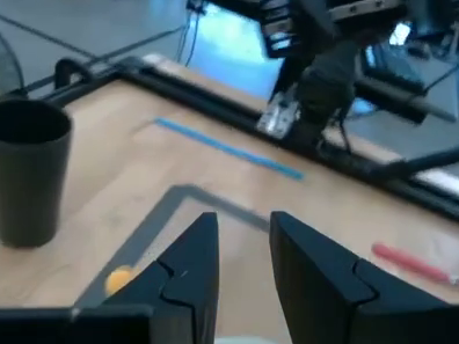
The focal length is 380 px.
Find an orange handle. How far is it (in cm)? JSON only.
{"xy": [401, 258], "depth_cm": 49.5}
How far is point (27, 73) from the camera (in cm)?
253.9
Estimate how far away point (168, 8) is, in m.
4.722
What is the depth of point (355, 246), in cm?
49.7
